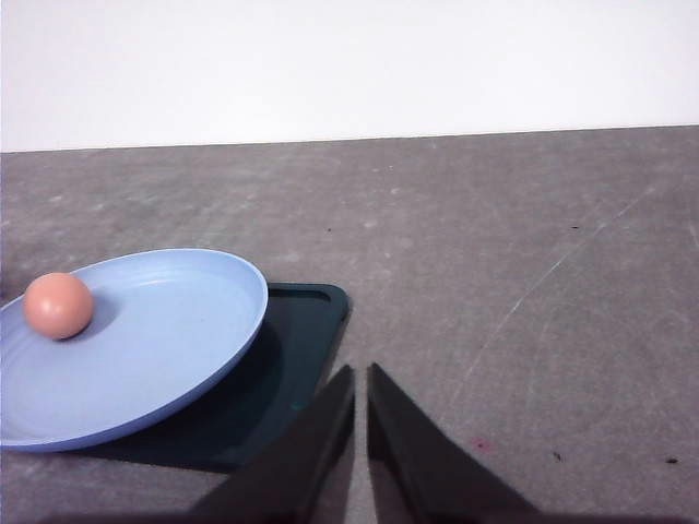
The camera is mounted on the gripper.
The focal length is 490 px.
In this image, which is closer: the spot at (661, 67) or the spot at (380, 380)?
The spot at (380, 380)
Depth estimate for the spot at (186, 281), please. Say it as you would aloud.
Thirty-nine centimetres
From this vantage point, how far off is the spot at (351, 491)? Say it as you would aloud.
Twenty-four centimetres
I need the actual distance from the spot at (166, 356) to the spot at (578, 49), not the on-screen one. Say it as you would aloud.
Fifty-nine centimetres
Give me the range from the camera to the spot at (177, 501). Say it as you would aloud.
Twenty-four centimetres
